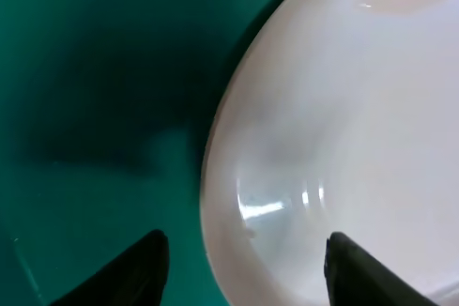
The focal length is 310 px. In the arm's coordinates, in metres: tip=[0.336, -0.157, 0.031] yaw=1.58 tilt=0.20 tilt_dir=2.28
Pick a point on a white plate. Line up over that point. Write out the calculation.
White plate: at (378, 142)
Spot straight below the gripper: (233, 196)
Error right in the image ~ 0.062 m
Error up in the image ~ 0.019 m
Image right, in the arm's axes = (cos(yaw), sin(yaw)) = (cos(1.58), sin(1.58)) = (-0.009, 1.000)
Image up, in the arm's axes = (-sin(yaw), cos(yaw)) = (-1.000, -0.009)
Move = error right * image right + error up * image up = 0.062 * (-0.009, 1.000) + 0.019 * (-1.000, -0.009) = (-0.020, 0.062) m
New position = tip + move = (0.336, -0.157) + (-0.020, 0.062) = (0.316, -0.095) m
Distance to move = sqrt((-0.020)**2 + 0.062**2) = 0.065 m
Lined up before the move (within 0.02 m)? 0.065 >= 0.02, so no
